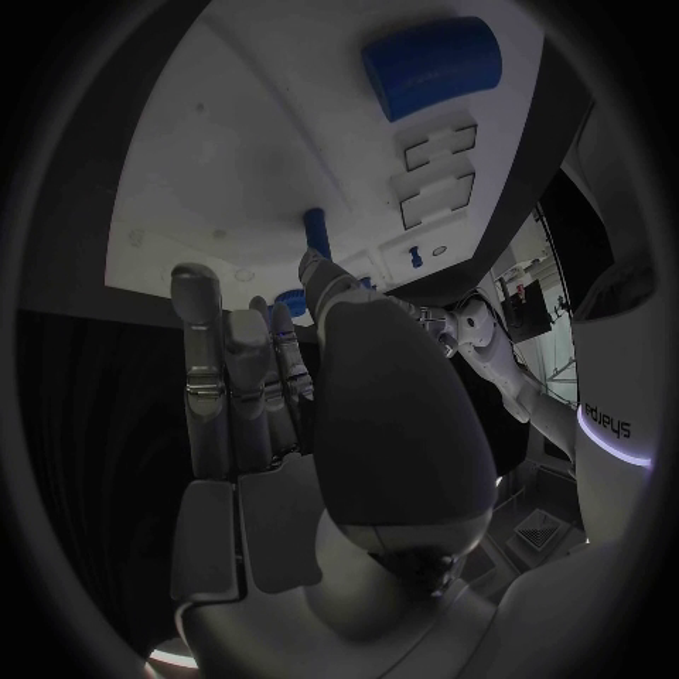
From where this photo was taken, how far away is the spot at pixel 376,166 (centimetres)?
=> 11.5 cm
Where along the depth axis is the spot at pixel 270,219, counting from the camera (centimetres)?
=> 12.6 cm
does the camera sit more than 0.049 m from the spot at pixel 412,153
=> yes
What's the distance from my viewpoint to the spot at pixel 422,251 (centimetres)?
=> 23.5 cm
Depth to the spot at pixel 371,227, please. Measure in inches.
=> 7.0 in
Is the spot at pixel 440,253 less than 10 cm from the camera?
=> no
